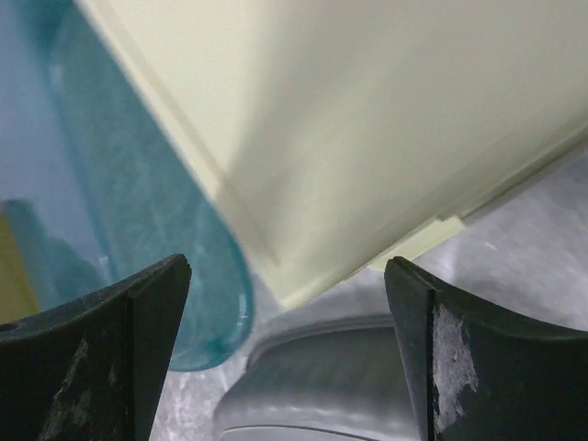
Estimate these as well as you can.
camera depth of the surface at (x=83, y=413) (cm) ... 7.5
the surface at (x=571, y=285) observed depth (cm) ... 15.3
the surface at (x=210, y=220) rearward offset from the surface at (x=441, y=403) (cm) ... 19.7
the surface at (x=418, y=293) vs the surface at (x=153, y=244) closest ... surface at (x=418, y=293)
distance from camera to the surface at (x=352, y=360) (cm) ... 19.4
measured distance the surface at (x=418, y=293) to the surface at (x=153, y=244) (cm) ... 30.4
